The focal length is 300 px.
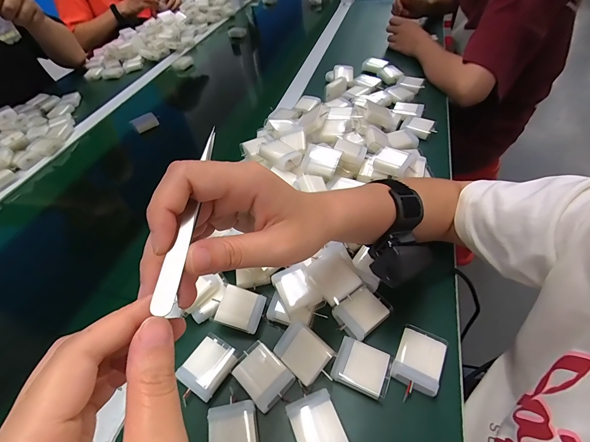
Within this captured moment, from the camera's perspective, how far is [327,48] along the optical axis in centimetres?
123.0

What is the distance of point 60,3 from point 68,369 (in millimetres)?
1655

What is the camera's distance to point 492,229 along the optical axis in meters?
0.283

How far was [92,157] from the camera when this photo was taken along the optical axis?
3.164 ft

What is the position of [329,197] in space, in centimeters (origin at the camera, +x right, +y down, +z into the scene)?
(2.6, -1.7, 23.0)

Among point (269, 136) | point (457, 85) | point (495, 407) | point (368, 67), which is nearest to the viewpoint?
point (495, 407)

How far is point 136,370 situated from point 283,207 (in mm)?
107

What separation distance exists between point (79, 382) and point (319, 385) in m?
0.234

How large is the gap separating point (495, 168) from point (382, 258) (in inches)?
34.18

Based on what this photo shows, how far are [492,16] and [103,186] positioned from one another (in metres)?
1.127

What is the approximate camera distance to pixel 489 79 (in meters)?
0.559

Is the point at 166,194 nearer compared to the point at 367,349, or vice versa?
the point at 166,194

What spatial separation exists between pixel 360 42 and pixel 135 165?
0.963m

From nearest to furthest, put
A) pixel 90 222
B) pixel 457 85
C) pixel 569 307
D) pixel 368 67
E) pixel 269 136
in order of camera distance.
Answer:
pixel 569 307 < pixel 269 136 < pixel 457 85 < pixel 368 67 < pixel 90 222

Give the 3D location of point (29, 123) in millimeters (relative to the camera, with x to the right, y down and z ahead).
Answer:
(-606, -222, 694)

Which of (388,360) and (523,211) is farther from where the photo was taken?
(388,360)

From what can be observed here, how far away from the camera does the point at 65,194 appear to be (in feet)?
3.132

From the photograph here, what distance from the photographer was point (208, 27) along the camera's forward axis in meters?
1.090

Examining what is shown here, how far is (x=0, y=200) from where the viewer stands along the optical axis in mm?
564

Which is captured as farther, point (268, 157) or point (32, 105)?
point (32, 105)

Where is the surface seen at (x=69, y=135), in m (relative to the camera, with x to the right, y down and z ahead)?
(-0.492, -0.187, 0.664)

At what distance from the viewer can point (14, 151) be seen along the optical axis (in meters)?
0.600

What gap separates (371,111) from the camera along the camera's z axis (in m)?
0.512
